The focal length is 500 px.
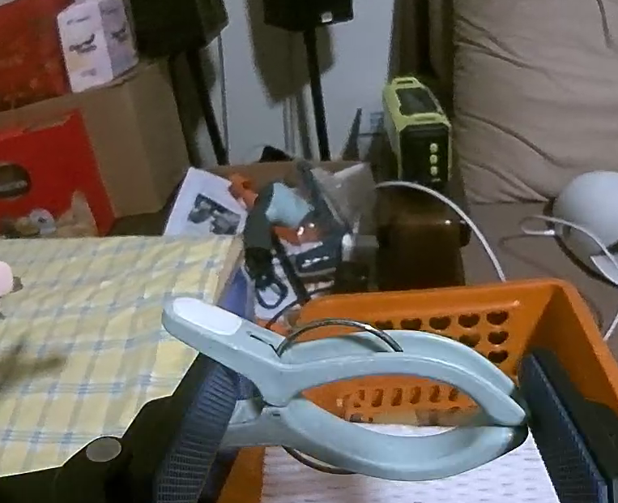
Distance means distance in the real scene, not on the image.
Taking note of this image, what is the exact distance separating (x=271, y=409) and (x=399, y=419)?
222 mm

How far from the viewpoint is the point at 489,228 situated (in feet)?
2.45

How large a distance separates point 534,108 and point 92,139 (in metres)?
0.79

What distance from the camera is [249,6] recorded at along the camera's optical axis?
1.08 m

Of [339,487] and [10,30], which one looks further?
[10,30]

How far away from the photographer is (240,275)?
0.48 metres

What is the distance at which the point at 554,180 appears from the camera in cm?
76.5

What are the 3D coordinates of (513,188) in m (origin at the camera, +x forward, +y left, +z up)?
(0.790, -0.344, 0.105)

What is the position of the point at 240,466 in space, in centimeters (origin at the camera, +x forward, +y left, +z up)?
(27.0, 4.2, -12.4)

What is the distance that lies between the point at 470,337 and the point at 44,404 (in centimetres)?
36.3

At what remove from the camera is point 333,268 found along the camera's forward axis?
0.70 meters

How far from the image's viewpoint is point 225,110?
1235mm

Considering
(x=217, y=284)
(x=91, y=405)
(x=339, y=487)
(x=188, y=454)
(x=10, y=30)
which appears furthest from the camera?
(x=10, y=30)

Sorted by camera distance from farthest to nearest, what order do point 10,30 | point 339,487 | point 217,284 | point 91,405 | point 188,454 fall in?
1. point 10,30
2. point 217,284
3. point 91,405
4. point 339,487
5. point 188,454

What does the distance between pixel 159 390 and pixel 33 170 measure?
65.1 centimetres

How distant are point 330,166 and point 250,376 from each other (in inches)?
31.98

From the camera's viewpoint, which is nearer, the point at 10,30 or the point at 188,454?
the point at 188,454

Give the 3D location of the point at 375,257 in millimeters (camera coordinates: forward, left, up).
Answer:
(649, -86, -8)

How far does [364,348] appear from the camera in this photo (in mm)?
106

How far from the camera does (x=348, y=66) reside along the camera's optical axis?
1.14 metres

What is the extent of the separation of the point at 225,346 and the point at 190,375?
0.034 ft

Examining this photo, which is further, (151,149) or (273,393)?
(151,149)

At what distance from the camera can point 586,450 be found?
7.3 cm
